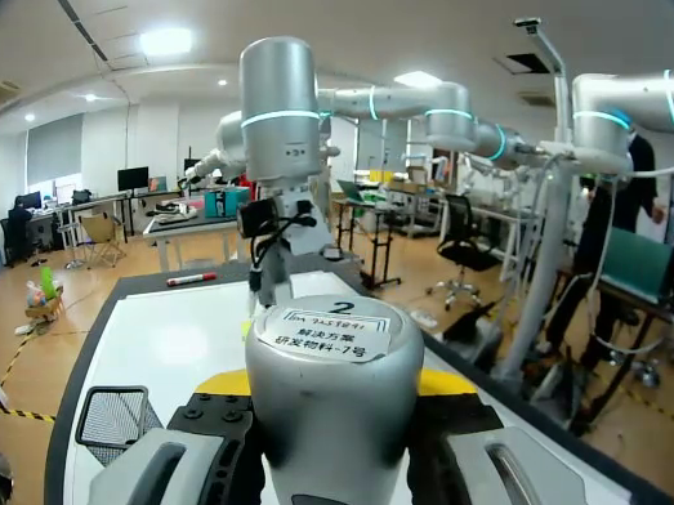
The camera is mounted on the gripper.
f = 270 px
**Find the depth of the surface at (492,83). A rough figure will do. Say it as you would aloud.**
Ten feet.

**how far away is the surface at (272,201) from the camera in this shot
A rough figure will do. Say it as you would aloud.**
One foot.

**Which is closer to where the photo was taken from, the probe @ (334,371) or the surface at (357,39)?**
The probe @ (334,371).

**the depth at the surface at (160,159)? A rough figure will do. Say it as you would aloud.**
Thirteen feet.

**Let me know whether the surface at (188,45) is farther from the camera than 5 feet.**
Yes.

